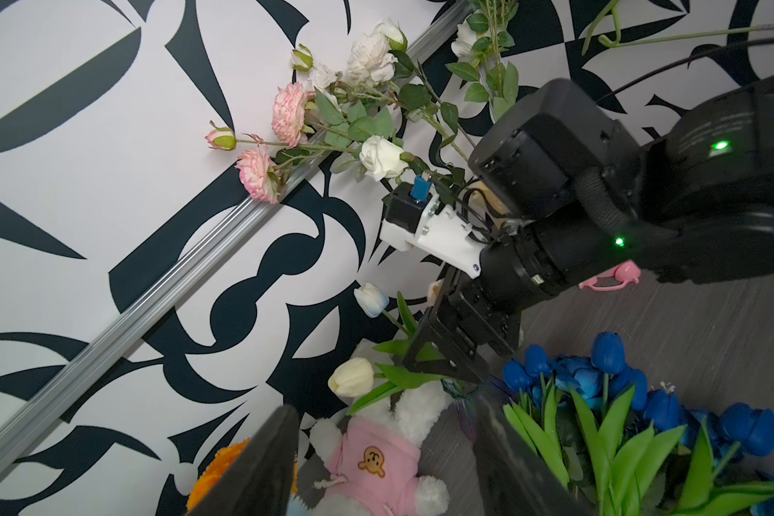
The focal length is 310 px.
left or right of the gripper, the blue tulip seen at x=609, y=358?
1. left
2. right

2

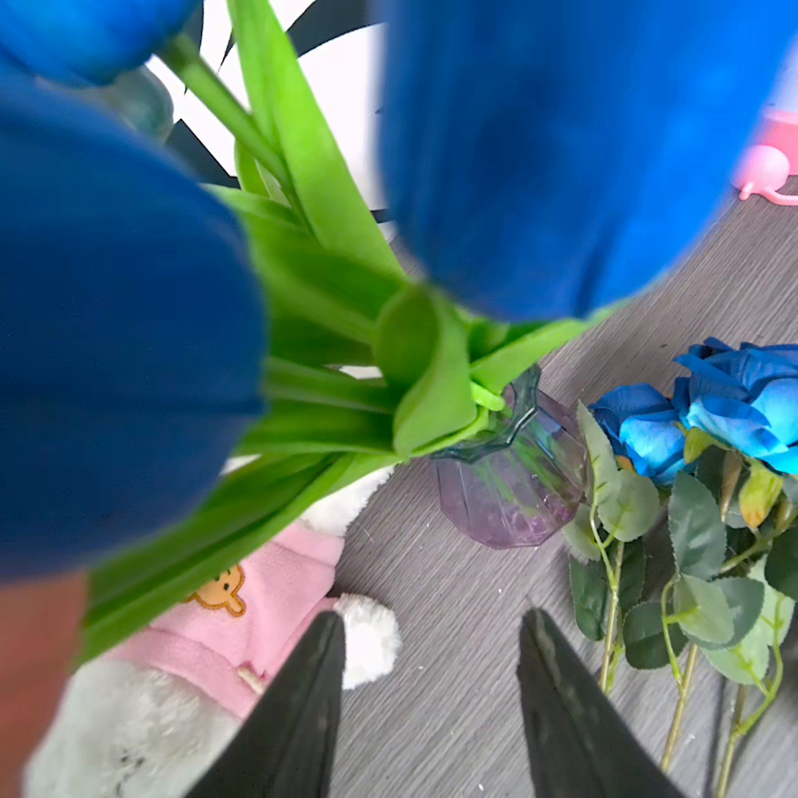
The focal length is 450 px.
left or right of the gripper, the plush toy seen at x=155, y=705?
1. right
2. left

2

